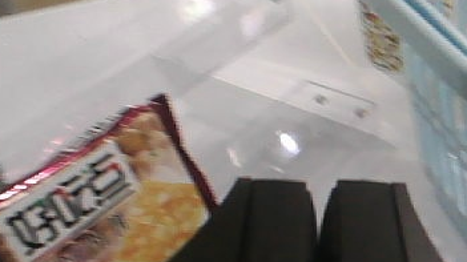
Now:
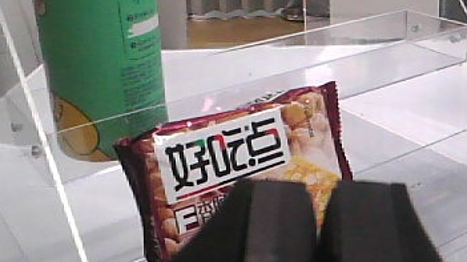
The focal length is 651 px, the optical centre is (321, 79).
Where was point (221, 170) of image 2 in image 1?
[70, 221]
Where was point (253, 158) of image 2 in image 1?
[100, 198]
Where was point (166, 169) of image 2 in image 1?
[13, 238]
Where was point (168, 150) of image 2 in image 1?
[8, 221]
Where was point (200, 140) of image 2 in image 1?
[39, 200]
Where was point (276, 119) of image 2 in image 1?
[113, 153]
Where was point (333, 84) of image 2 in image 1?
[164, 97]
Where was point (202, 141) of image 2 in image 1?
[42, 200]
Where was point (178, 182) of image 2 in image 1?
[29, 247]
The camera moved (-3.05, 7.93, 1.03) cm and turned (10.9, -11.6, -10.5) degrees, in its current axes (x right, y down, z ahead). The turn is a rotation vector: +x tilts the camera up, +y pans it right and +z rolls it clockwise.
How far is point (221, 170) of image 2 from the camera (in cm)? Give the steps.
Same point in image 1: (70, 221)
Lens distortion: small
Corrected for the turn = (70, 221) rotated by (-10.9, 11.6, 10.5) degrees = (170, 307)
Disparity in y = 307 - 170 = 137 px
Pixels from centre = 307 - 79 = 228 px
Depth = (focal length * move down - pixels from centre * move ahead) / disparity = (651 * 7.93 - 228 * 1.03) / 137 = (5162.43 - 234.84) / 137 = 4927.59 / 137 = 36.0 cm
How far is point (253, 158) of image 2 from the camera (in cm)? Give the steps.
Same point in image 1: (100, 198)
Lens distortion: small
Corrected for the turn = (100, 198) rotated by (-10.9, 11.6, 10.5) degrees = (203, 291)
Disparity in y = 291 - 158 = 133 px
Pixels from centre = 291 - 79 = 212 px
Depth = (focal length * move down - pixels from centre * move ahead) / disparity = (651 * 7.93 - 212 * 1.03) / 133 = (5162.43 - 218.36) / 133 = 4944.07 / 133 = 37.2 cm
